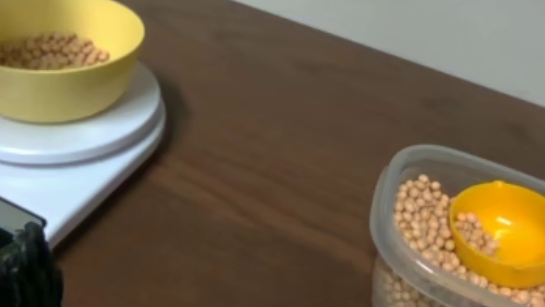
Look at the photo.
Q: lateral offset of the yellow scoop seen at <522, 218> from the end effector's fingertips. Answer in a sentence.

Taken left-right from the claw, the yellow scoop seen at <522, 218> is located 13.8 centimetres to the right.

How far apart are the fingertips and the pale-yellow bowl seen at <61, 95>? Answer in a sentence.

The straight-line distance between the gripper tips and the pale-yellow bowl seen at <61, 95> is 24.8 centimetres.

How far forward is the yellow scoop seen at <522, 218>, measured from the fingertips along where the gripper points? Answer in a sentence.

Ignoring sideways offset, the yellow scoop seen at <522, 218> is ahead of the fingertips along the tool axis by 18.0 centimetres.

